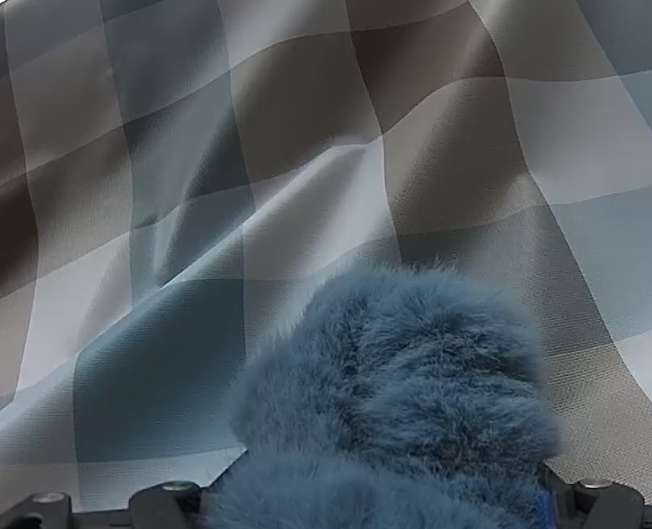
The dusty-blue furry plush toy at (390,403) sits 13 centimetres from the camera.
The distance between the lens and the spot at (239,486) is 12 centimetres.
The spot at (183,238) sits 25 centimetres from the camera.
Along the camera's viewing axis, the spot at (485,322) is 13 centimetres out.
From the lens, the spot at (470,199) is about 22 centimetres away.
